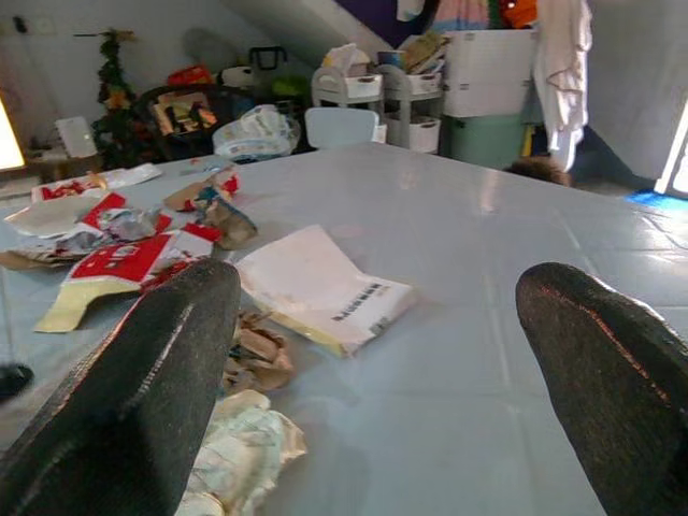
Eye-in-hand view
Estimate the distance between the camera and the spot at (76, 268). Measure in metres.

That's 0.41 m.

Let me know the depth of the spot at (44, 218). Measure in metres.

It's 0.55 m away.

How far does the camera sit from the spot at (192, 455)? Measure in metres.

Roughly 0.08 m from the viewpoint.

